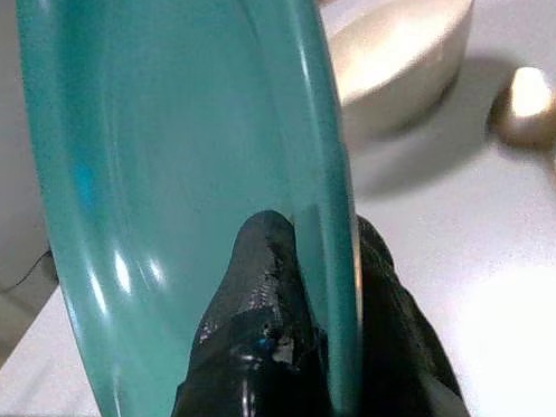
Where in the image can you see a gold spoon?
[552, 151]

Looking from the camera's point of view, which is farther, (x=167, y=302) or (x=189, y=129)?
(x=167, y=302)

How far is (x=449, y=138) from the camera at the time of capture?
30.1 cm

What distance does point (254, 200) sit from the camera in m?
0.109

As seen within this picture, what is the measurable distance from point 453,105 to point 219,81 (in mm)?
252

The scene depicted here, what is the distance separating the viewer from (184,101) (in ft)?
0.428

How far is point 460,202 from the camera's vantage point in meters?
0.263

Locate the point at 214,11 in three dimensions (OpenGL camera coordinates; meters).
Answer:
(-0.015, 0.045, -0.102)

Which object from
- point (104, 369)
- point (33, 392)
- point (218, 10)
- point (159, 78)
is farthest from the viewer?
point (33, 392)

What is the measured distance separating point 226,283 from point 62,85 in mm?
151

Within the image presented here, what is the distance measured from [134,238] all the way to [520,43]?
29.7 cm

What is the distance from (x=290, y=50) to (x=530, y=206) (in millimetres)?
217

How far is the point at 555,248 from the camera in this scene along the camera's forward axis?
0.213 metres

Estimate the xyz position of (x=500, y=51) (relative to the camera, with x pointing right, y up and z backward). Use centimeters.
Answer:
(16.1, 11.4, -32.8)

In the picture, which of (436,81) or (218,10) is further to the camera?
(436,81)

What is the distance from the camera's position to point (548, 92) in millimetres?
270

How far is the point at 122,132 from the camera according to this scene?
0.589 ft

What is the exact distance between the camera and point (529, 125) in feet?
0.852
